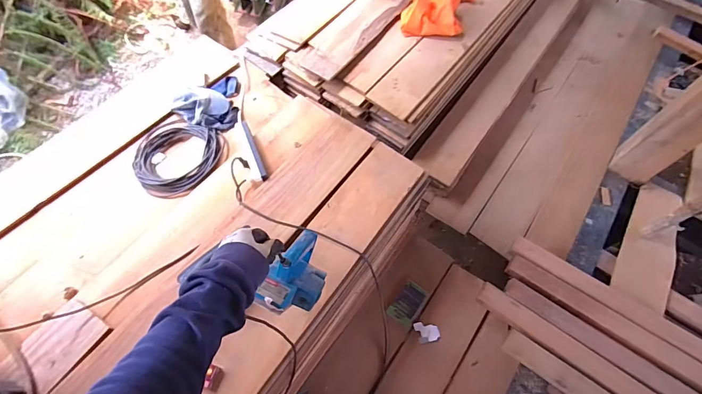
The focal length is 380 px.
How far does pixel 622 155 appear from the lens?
1614 mm

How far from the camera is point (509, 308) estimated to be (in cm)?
133.7

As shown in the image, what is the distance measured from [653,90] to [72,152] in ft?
8.741

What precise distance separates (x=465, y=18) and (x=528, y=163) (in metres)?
0.762

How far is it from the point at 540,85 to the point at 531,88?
2.30 inches

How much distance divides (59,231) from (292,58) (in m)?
1.064

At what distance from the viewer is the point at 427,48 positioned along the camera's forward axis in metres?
1.712

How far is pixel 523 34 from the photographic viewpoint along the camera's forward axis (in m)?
2.049

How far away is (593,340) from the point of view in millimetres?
1202

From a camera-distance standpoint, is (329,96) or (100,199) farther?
(329,96)

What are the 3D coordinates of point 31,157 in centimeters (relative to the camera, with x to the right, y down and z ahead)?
(-112.4, -13.8, 134.3)

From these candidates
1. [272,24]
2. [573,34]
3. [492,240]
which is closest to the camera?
[492,240]

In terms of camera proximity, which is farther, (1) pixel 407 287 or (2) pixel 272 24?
(2) pixel 272 24

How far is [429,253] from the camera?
1467 millimetres

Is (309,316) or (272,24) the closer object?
(309,316)

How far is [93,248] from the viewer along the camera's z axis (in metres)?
1.194

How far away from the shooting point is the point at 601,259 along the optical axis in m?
1.455

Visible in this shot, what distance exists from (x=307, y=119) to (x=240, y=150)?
0.273 m

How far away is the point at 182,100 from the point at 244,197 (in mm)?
527

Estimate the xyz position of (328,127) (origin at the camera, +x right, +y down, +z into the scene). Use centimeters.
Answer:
(-8.1, -25.7, 140.5)

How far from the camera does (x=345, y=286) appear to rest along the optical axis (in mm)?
1146

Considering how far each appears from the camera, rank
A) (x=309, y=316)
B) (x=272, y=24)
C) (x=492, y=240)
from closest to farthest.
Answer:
1. (x=309, y=316)
2. (x=492, y=240)
3. (x=272, y=24)

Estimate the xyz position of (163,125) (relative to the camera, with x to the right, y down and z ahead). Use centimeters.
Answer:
(-69.7, -26.7, 141.5)
